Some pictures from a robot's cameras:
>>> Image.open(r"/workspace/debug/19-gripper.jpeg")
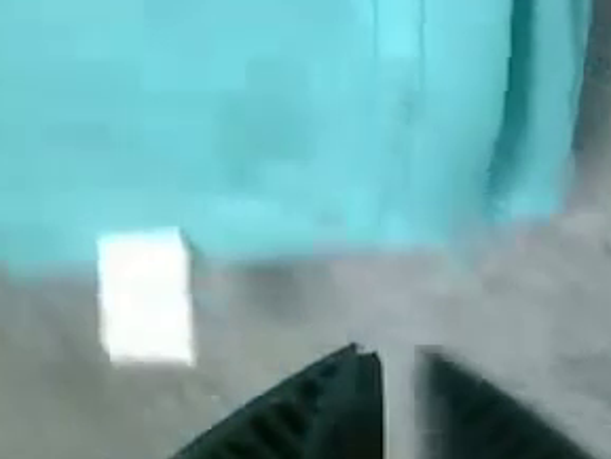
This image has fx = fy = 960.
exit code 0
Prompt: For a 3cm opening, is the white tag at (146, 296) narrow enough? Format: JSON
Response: {"result": true}

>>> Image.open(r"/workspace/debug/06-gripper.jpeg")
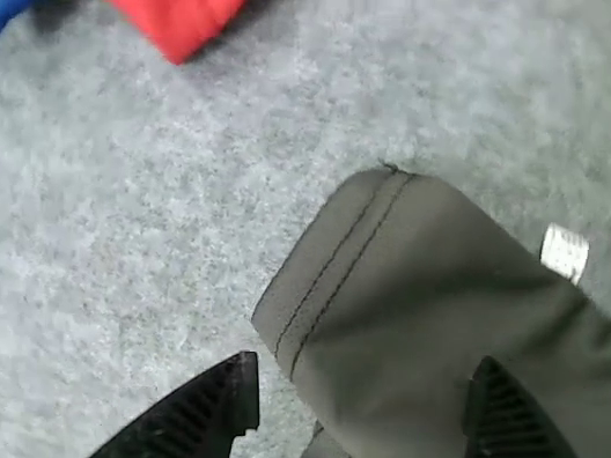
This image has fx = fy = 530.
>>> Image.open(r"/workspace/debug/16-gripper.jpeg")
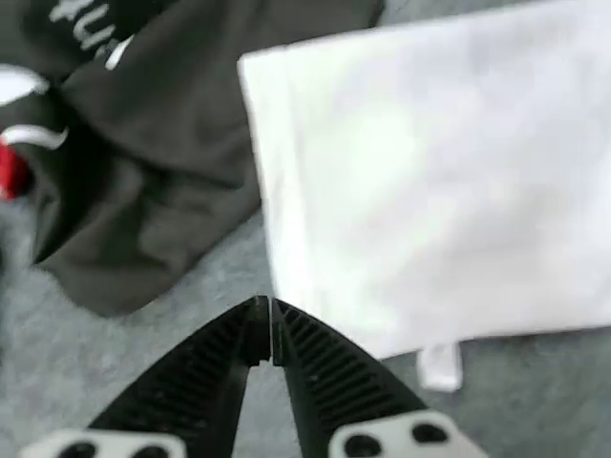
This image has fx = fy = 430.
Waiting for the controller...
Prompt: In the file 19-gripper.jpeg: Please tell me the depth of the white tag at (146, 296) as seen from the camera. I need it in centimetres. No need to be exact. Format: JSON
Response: {"result_cm": 18}

